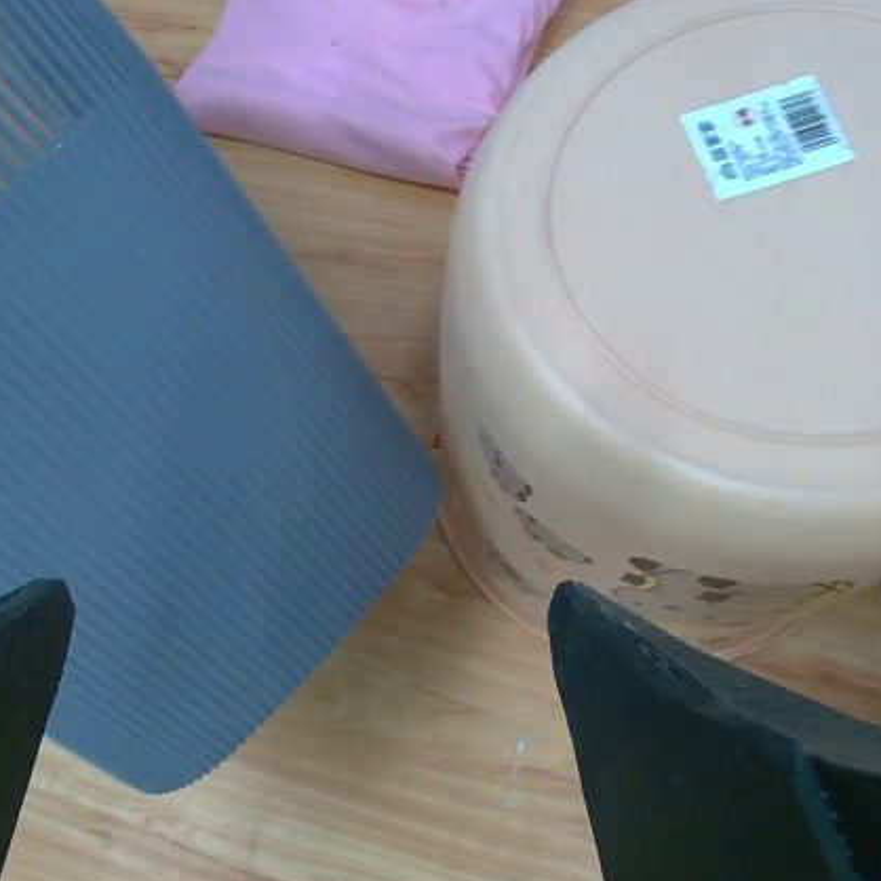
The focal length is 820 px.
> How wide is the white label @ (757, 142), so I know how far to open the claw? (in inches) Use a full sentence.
In reality, the white label @ (757, 142) is 1.7 in wide.
